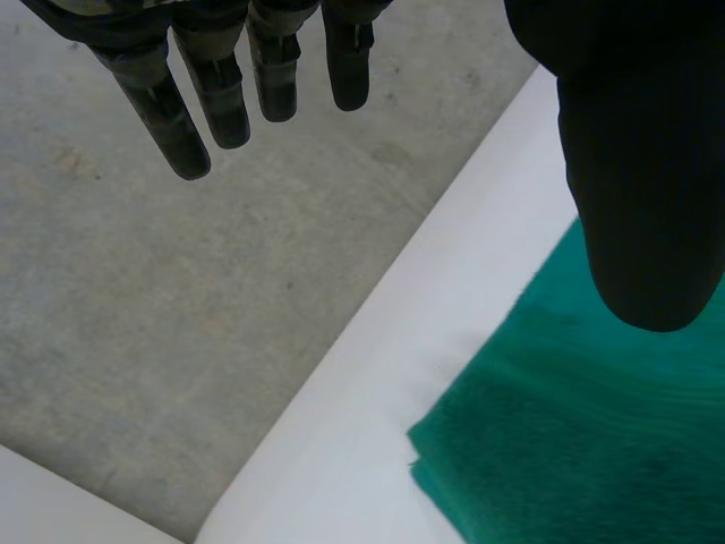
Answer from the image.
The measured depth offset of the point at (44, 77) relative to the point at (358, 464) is 14.0 cm.
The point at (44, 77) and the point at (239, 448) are 52.9 cm apart.
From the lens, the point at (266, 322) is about 61.5 cm away.
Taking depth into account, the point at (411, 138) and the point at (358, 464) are 46.3 cm apart.
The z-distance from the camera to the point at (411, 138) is 65.9 cm.
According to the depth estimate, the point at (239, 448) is 61.3 cm from the camera.
